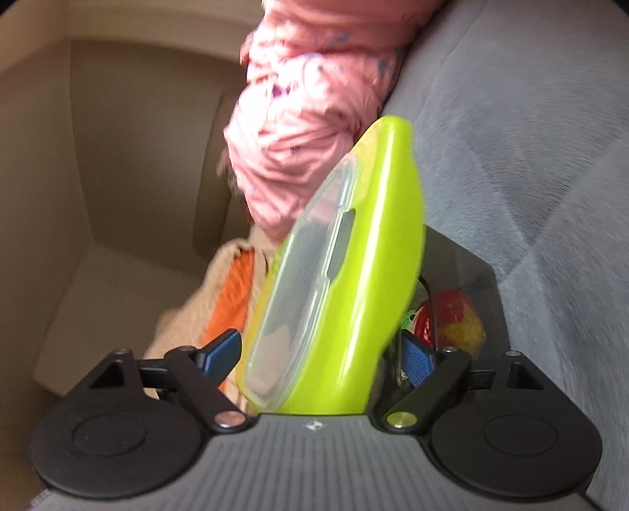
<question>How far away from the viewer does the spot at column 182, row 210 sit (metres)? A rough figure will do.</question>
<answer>2.7 m.</answer>
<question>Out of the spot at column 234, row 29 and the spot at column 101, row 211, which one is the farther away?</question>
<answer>The spot at column 101, row 211.</answer>
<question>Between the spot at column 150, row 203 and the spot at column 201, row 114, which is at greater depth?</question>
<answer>The spot at column 150, row 203.</answer>
